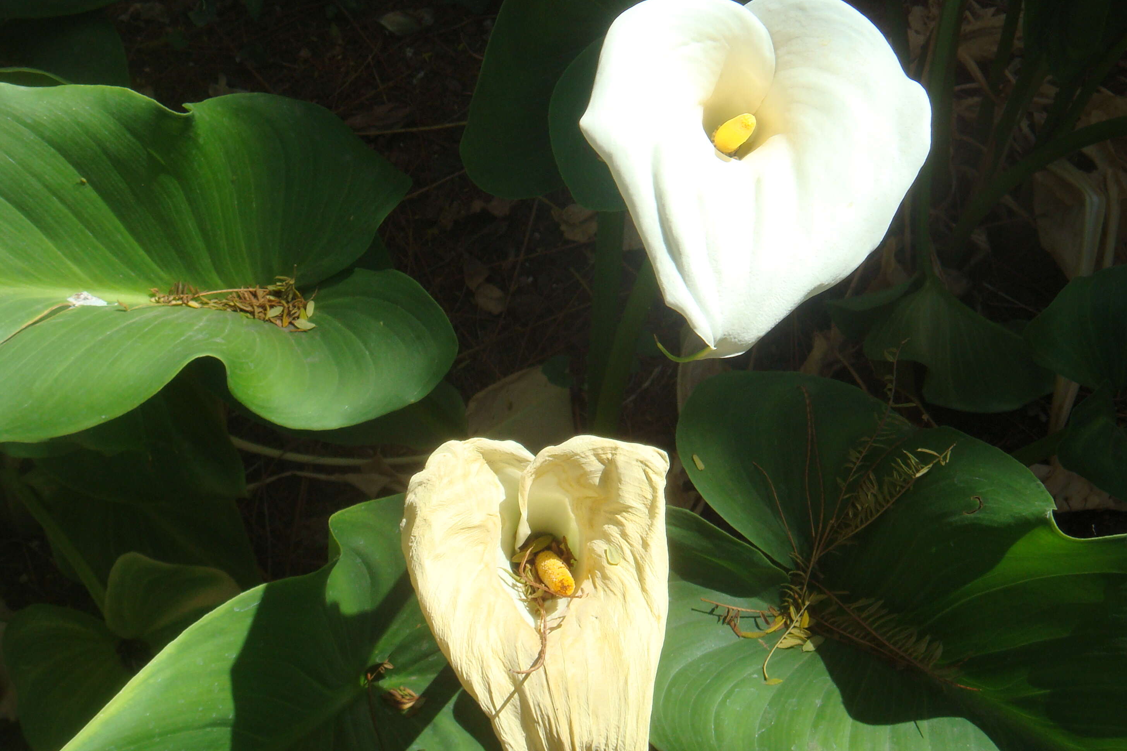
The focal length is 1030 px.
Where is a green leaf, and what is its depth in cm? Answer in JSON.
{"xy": [98, 650], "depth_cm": 45.5}
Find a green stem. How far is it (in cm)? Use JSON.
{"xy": [939, 110], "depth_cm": 52.2}
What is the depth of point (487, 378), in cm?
59.0
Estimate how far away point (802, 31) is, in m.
0.329
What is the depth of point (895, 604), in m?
0.377
